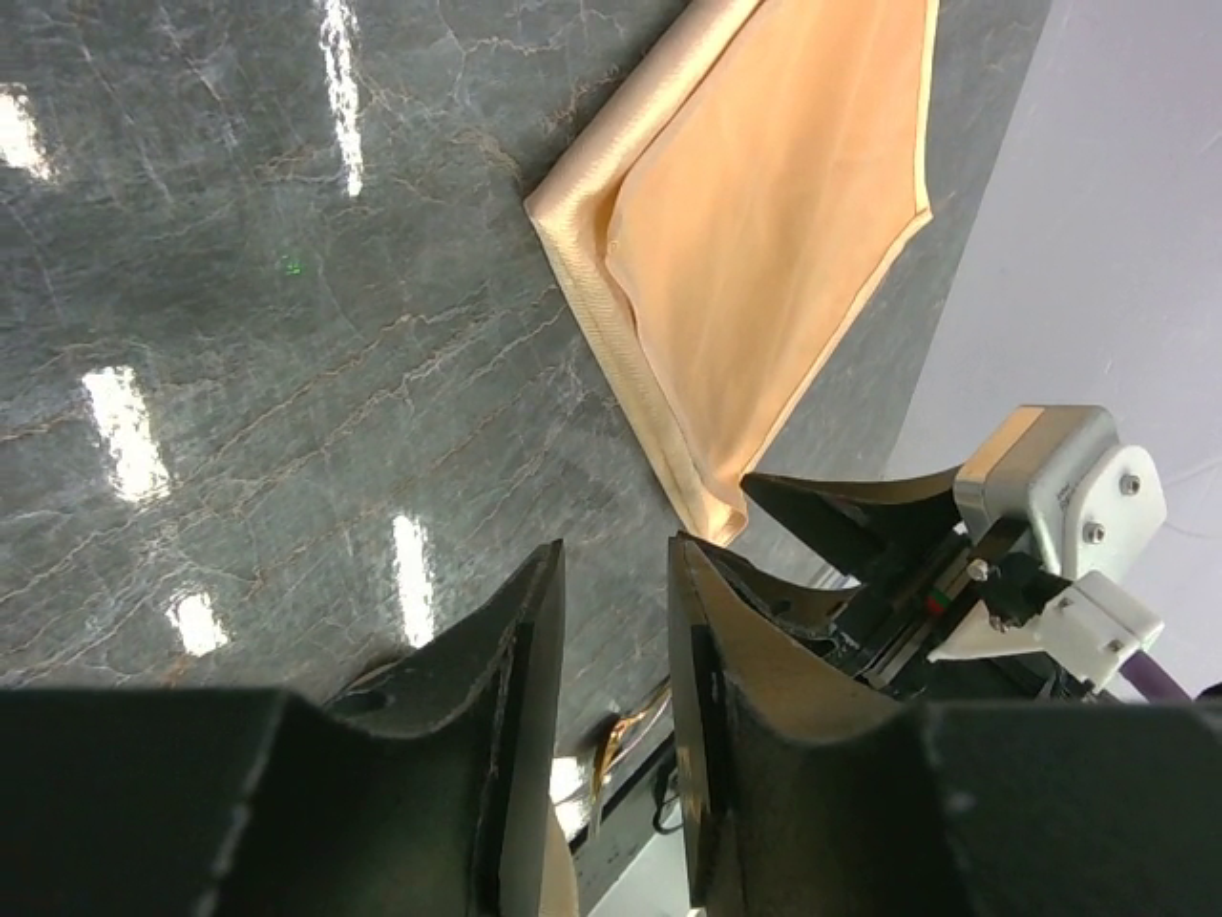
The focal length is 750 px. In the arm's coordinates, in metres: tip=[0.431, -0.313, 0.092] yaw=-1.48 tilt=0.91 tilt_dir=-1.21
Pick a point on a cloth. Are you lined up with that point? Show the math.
Cloth: pixel (732, 209)
Going straight down, the gripper lands at: (367, 411)
Gap right in the image ≈ 0.165 m
Gap up in the image ≈ 0.006 m
Image right, in the arm's axes = (cos(yaw), sin(yaw)) = (cos(-1.48), sin(-1.48)) = (0.091, -0.996)
Image up, in the arm's axes = (-sin(yaw), cos(yaw)) = (0.996, 0.091)
Move = gap right × image right + gap up × image up = 0.165 × (0.091, -0.996) + 0.006 × (0.996, 0.091) = (0.021, -0.164) m
Goal = tip + move = (0.431, -0.313) + (0.021, -0.164) = (0.452, -0.477) m
Distance to move = √(0.021² + (-0.164)²) = 0.165 m
Lined up (within 0.02 m)? 0.165 ≥ 0.02, so no
